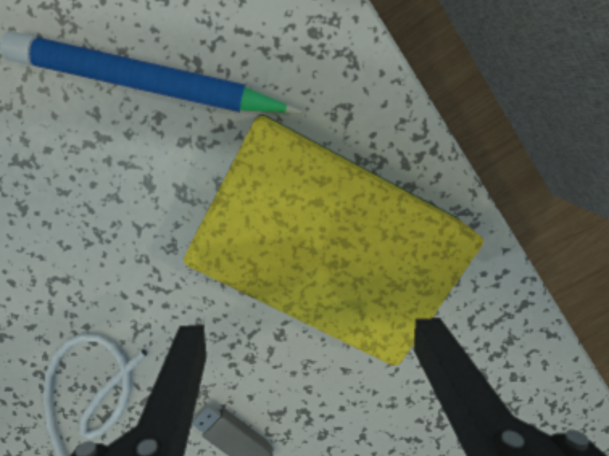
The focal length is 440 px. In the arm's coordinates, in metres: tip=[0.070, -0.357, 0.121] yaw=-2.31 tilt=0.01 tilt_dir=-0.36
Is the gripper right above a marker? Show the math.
Marker: at (136, 74)
Going straight down, the gripper lands at: (304, 301)
Gap right in the image ~ -0.067 m
Gap up in the image ~ 0.097 m
Image right, in the arm's axes = (cos(yaw), sin(yaw)) = (cos(-2.31), sin(-2.31)) = (-0.674, -0.739)
Image up, in the arm's axes = (-sin(yaw), cos(yaw)) = (0.739, -0.674)
Move = gap right * image right + gap up * image up = -0.067 * (-0.674, -0.739) + 0.097 * (0.739, -0.674) = (0.117, -0.016) m
Goal = tip + move = (0.070, -0.357) + (0.117, -0.016) = (0.187, -0.373) m
Distance to move = sqrt(0.117**2 + (-0.016)**2) = 0.118 m
Lined up (within 0.02 m)? 0.118 >= 0.02, so no
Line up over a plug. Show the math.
Plug: at (234, 437)
Going straight down, the gripper lands at: (304, 301)
Gap right in the image ~ -0.037 m
Gap up in the image ~ -0.089 m
Image right, in the arm's axes = (cos(yaw), sin(yaw)) = (cos(-2.31), sin(-2.31)) = (-0.674, -0.739)
Image up, in the arm's axes = (-sin(yaw), cos(yaw)) = (0.739, -0.674)
Move = gap right * image right + gap up * image up = -0.037 * (-0.674, -0.739) + (-0.089) * (0.739, -0.674) = (-0.041, 0.087) m
Goal = tip + move = (0.070, -0.357) + (-0.041, 0.087) = (0.029, -0.270) m
Distance to move = sqrt((-0.041)**2 + 0.087**2) = 0.096 m
Lined up already (within 0.02 m)? 0.096 >= 0.02, so no
